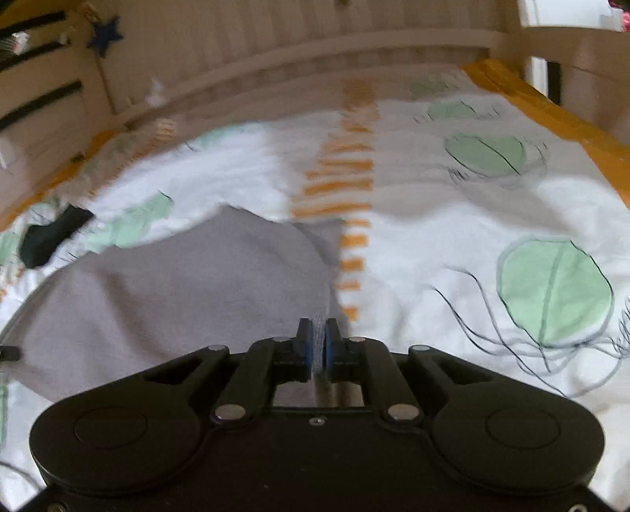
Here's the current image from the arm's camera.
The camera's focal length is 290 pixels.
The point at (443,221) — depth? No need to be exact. The camera is 264 mm from the point at (443,221).
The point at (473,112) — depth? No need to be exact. The camera is 514 mm from the point at (473,112).
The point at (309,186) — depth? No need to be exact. The camera is 394 mm from the point at (309,186).
